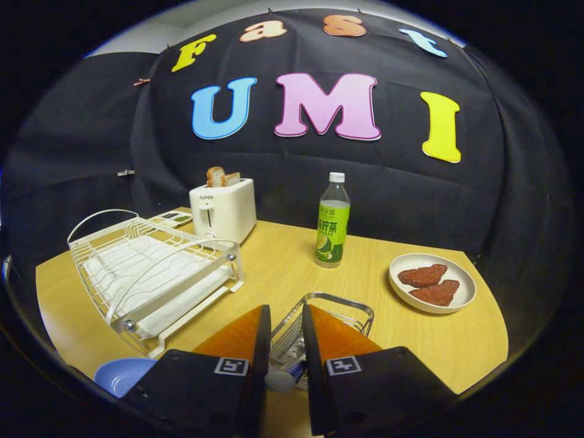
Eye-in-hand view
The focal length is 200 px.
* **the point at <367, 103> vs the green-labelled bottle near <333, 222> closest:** the green-labelled bottle near <333, 222>
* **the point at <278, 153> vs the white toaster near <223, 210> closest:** the white toaster near <223, 210>
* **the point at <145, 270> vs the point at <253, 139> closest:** the point at <145, 270>
